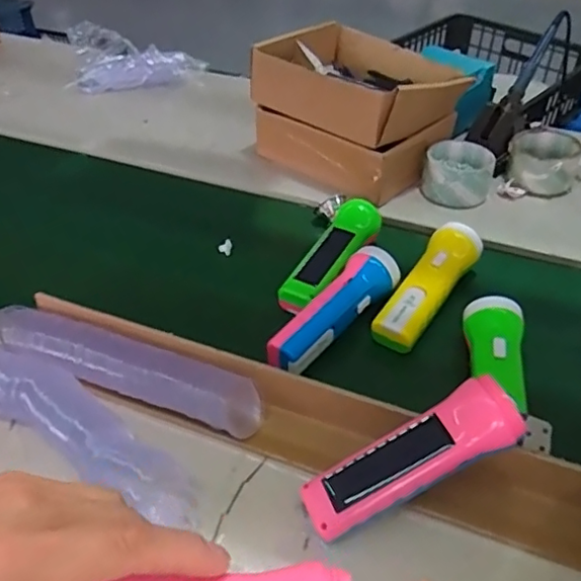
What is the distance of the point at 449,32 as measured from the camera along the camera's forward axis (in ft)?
5.47

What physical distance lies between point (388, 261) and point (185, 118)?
0.49 m

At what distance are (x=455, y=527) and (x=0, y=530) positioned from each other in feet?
1.11

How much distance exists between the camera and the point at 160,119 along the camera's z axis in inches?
37.74

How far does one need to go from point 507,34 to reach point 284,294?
1.36m

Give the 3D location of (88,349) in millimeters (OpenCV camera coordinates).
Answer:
(-172, 50, 522)

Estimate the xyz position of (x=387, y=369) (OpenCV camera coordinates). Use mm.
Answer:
(95, 78, 603)

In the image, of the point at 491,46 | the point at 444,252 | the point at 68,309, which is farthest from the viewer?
the point at 491,46

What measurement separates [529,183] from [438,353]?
1.029 ft

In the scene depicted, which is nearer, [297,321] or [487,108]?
[297,321]

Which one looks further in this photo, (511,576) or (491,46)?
(491,46)

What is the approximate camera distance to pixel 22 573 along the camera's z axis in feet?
0.63

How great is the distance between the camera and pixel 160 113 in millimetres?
977

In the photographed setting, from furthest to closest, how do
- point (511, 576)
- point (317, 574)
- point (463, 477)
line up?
point (463, 477) > point (511, 576) > point (317, 574)

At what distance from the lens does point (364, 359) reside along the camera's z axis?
0.61 meters

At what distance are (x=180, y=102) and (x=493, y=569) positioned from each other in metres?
0.83

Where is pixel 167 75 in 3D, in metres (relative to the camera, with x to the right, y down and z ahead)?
(-0.208, -0.365, 1.043)

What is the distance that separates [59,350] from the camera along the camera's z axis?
1.736 ft

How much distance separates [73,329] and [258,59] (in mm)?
436

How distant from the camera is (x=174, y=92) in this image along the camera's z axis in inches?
40.66

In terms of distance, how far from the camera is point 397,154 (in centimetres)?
73.6

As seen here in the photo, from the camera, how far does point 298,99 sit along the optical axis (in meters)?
0.76

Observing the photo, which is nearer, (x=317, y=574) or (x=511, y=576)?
(x=317, y=574)
